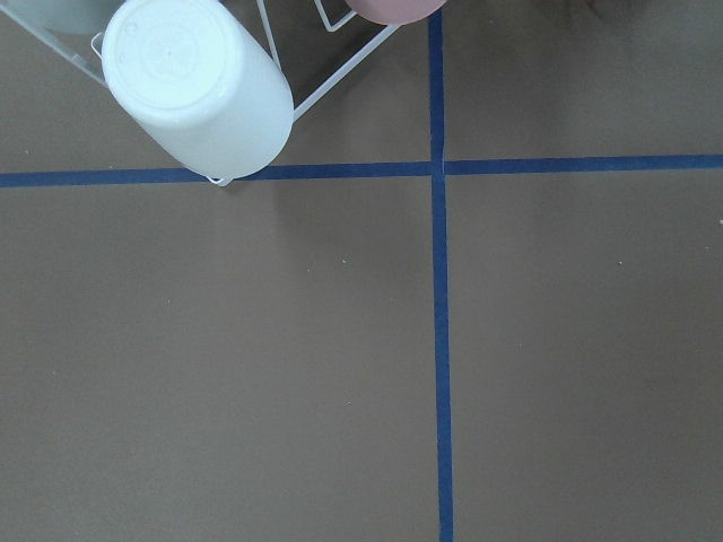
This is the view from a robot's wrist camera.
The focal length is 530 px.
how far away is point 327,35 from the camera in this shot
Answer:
Its depth is about 14.3 inches.
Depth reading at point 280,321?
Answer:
14.5 inches from the camera.
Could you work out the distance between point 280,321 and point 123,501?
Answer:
Roughly 6.7 inches in a straight line.
